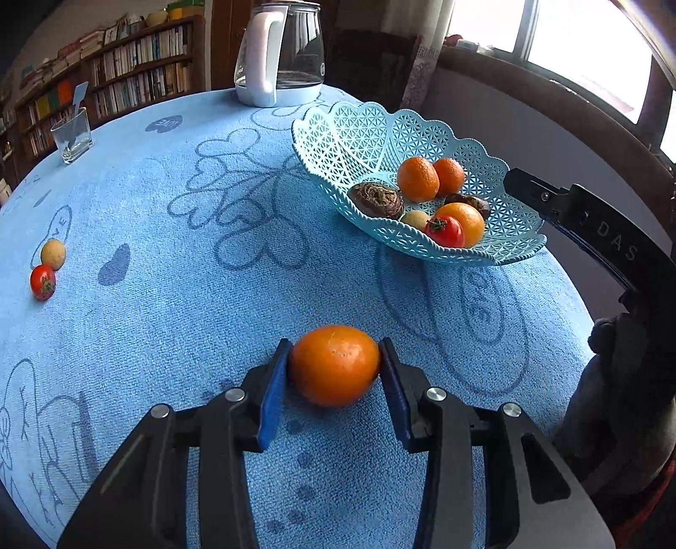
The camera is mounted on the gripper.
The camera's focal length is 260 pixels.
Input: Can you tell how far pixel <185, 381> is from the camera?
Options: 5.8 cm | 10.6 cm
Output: 10.6 cm
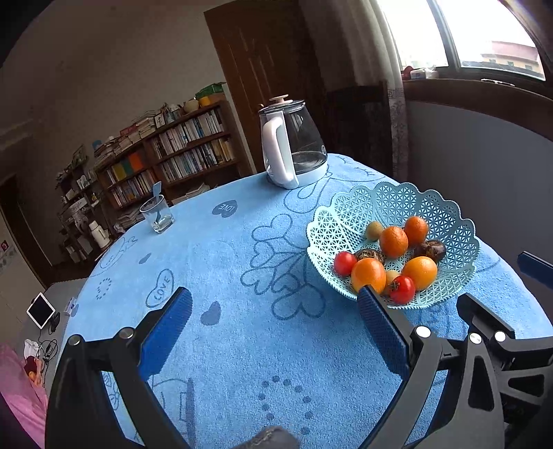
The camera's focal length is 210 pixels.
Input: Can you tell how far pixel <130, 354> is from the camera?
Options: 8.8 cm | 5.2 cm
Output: 5.2 cm
